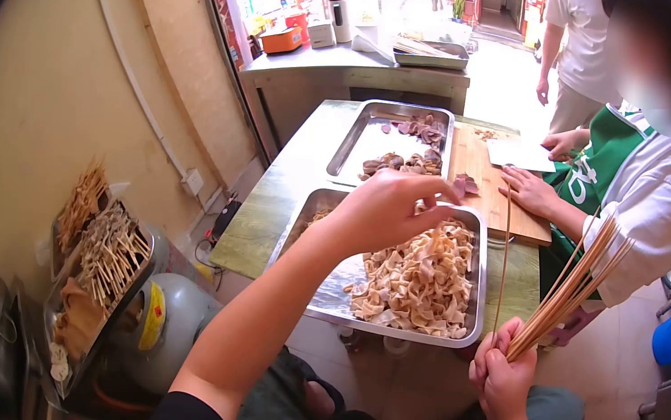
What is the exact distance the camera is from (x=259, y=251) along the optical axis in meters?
0.530

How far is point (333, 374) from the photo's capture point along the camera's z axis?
82.0 cm

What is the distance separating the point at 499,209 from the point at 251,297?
1.591 ft

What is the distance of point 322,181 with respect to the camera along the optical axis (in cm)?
59.4

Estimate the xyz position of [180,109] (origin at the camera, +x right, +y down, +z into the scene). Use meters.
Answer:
(-0.621, -0.403, 0.921)

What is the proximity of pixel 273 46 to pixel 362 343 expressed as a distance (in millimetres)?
1232

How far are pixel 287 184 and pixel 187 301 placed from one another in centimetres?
34.8

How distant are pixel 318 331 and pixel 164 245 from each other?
0.595 m

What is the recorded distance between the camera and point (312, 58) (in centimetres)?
97.3

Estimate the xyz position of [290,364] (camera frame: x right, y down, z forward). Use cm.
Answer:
(-9.1, 28.9, 46.1)

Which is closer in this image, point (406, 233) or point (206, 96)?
point (406, 233)

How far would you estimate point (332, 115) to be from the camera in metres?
0.788

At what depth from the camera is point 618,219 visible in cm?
27.4

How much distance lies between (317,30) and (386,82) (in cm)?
44.1

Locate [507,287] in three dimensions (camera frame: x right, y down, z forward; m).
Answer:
(0.294, 0.131, 0.395)

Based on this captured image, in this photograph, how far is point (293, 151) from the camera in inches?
27.69

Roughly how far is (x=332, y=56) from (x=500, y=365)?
107.5 cm

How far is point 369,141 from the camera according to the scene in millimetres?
702

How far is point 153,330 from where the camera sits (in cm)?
40.6
